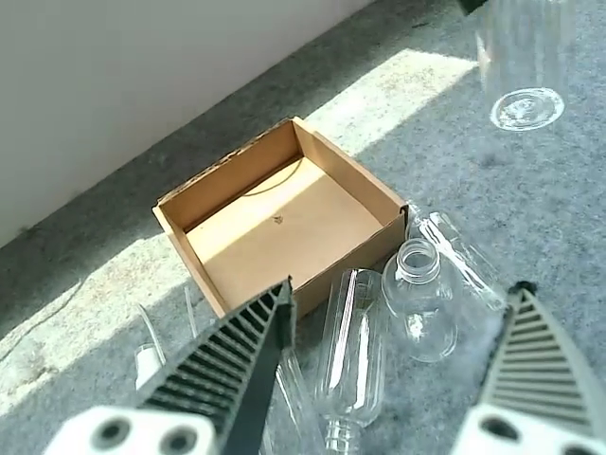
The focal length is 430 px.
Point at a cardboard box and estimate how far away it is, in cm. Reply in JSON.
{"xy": [287, 206], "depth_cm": 38.3}
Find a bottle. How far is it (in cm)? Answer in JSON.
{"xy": [350, 386], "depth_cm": 27.9}
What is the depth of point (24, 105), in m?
0.391
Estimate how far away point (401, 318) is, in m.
0.297
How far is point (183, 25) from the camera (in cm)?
44.0
